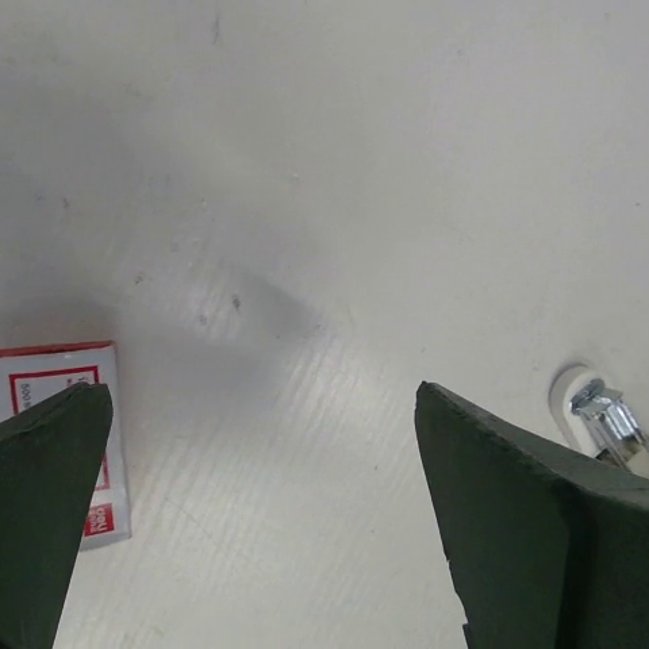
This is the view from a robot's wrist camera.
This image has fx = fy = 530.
Exercise: find the lateral displacement from the fingertips to the red-and-white box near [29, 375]. Use cm. Roughly is fine. Don't use digits.

Seven centimetres to the left

